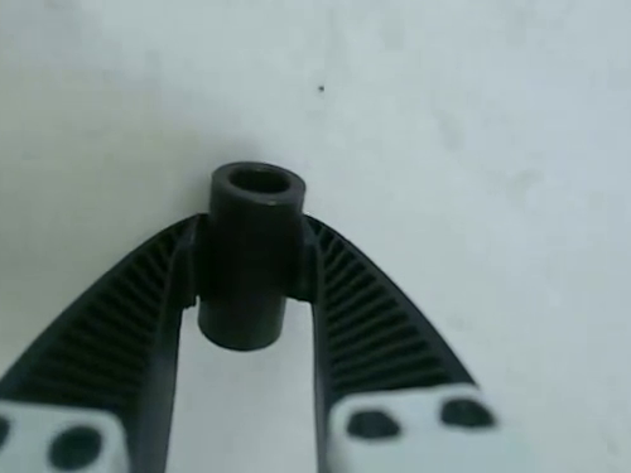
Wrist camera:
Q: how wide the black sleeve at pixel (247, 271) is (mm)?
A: ~25 millimeters
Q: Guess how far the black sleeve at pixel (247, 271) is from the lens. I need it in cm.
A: ~11.4 centimeters
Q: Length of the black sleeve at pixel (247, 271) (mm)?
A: ~40 millimeters
